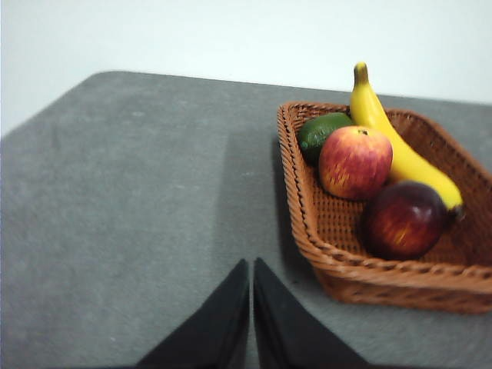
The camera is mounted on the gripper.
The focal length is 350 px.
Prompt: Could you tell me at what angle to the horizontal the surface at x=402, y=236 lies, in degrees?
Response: 81

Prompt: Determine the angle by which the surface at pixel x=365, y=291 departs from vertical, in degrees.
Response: 18

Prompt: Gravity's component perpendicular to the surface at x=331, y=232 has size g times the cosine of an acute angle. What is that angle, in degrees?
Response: 4

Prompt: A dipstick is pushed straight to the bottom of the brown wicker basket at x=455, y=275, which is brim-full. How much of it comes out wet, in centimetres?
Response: 5.2

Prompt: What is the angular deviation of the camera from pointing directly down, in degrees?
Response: 57

